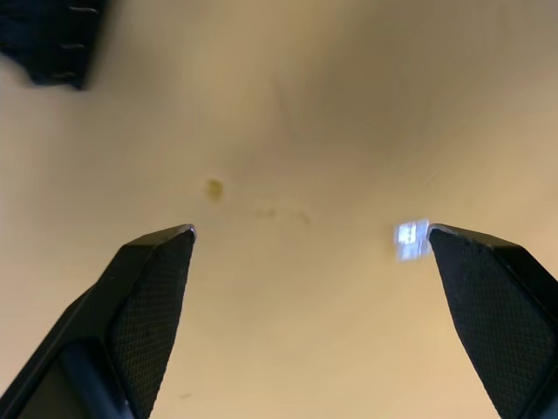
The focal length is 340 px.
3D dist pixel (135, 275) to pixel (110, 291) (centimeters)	0.5
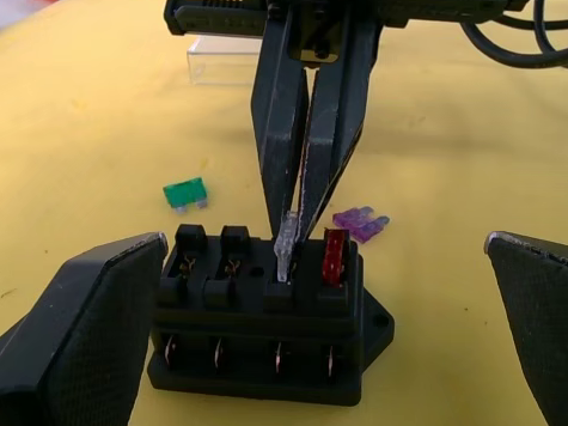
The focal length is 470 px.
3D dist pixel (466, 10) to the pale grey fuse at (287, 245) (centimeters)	9.1
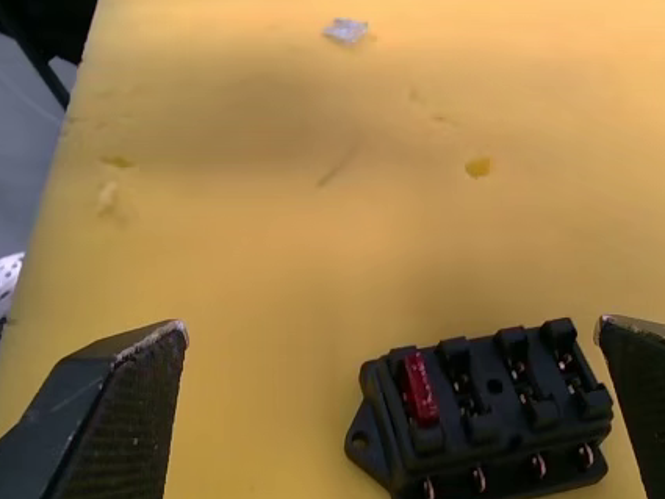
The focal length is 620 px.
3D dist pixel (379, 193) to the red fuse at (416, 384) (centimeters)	10.3
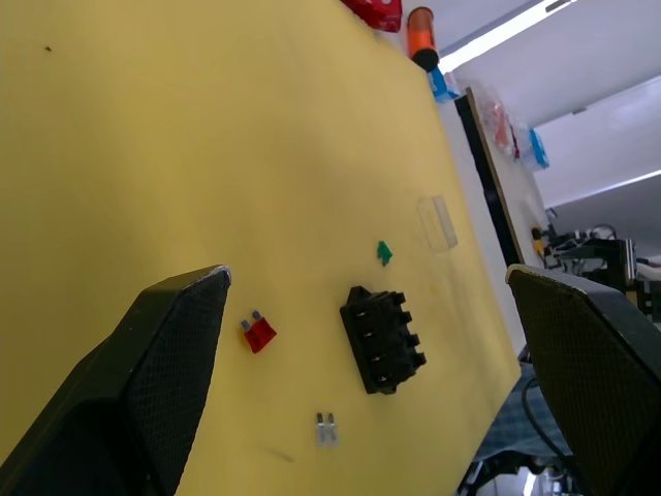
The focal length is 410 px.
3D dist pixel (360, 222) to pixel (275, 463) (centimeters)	19.6
